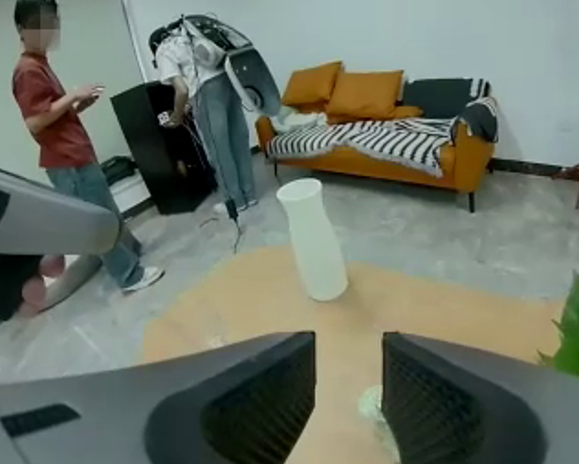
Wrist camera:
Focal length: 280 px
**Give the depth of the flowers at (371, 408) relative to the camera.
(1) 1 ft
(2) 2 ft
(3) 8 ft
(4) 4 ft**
1

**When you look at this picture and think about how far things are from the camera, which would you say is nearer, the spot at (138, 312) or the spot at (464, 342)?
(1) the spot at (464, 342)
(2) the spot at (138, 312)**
1

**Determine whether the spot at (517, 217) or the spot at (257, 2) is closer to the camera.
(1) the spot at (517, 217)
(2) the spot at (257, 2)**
1

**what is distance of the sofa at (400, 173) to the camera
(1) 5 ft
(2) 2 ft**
1

